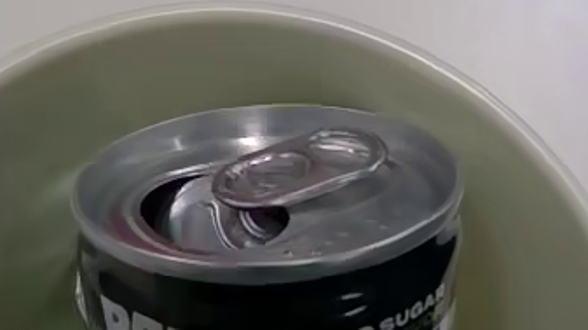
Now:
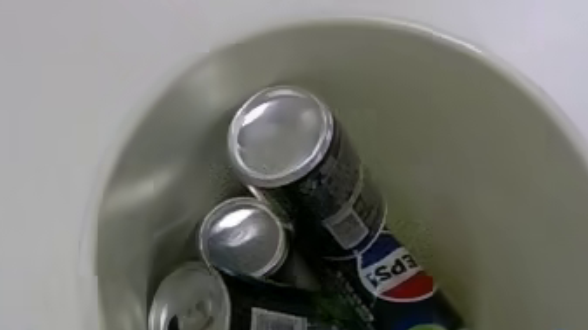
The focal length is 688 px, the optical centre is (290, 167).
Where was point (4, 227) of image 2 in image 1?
out of view
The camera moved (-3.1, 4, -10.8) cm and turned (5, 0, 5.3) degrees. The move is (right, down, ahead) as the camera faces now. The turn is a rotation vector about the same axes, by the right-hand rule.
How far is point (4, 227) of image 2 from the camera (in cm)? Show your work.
Match in image 1: out of view, so can't triangulate
Depth ~ 48.9 cm
